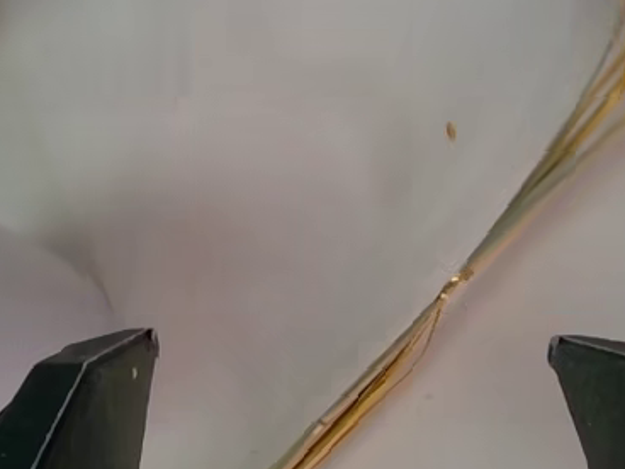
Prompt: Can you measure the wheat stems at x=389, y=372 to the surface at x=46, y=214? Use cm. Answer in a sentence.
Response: The actual distance between the wheat stems at x=389, y=372 and the surface at x=46, y=214 is close to 13.1 cm.

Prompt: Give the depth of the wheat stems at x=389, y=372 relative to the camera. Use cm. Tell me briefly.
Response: The depth of the wheat stems at x=389, y=372 is 19.6 cm.

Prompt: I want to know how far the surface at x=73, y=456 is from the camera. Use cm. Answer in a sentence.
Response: Looking through the camera, the surface at x=73, y=456 is about 6.7 cm away.

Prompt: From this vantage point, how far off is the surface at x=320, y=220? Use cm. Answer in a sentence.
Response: Along the camera's viewing axis, the surface at x=320, y=220 is 21.6 cm out.

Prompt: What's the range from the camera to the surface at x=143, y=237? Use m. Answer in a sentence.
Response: The z-distance from the camera to the surface at x=143, y=237 is 0.225 m.

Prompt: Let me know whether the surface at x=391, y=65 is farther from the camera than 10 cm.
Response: yes

